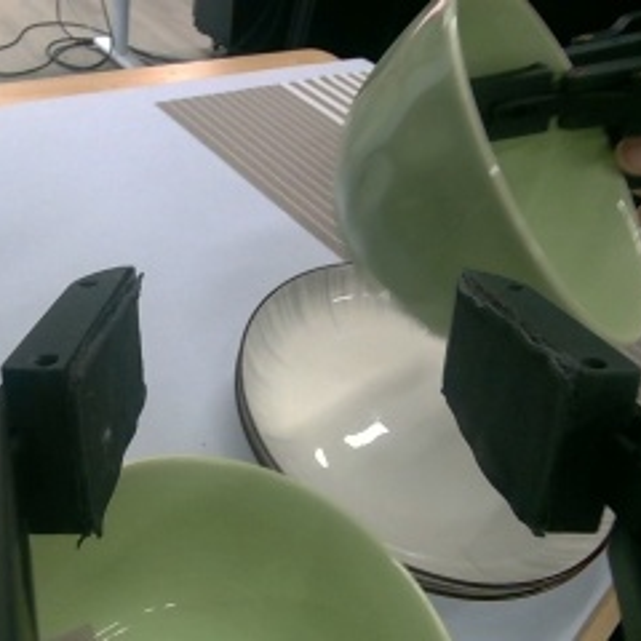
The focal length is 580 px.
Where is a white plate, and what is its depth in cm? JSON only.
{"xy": [348, 401], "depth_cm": 29.1}
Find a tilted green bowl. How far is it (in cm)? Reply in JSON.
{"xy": [482, 174], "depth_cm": 14.0}
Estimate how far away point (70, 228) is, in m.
0.368
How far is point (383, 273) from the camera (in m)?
0.179
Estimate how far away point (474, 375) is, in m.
0.097
